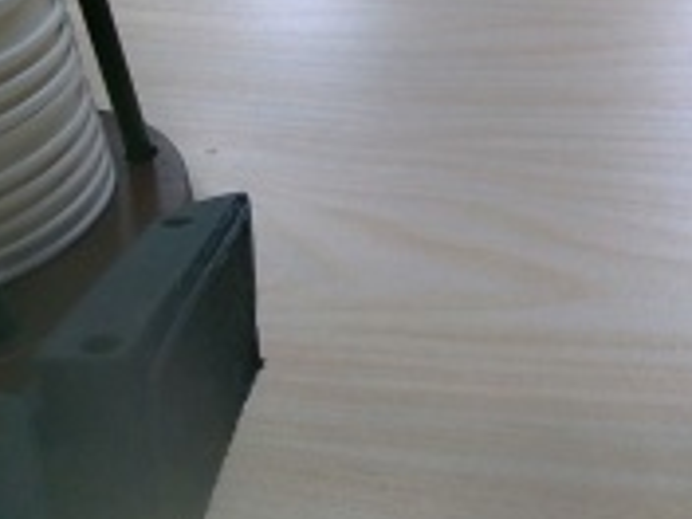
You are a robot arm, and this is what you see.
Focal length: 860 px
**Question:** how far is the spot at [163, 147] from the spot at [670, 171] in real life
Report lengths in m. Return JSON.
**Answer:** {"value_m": 0.132}

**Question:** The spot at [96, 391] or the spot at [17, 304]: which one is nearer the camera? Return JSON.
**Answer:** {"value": "spot at [96, 391]"}

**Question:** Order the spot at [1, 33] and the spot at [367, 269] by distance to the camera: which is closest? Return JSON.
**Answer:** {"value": "spot at [1, 33]"}

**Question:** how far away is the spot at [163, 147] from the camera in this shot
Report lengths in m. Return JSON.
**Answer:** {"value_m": 0.226}

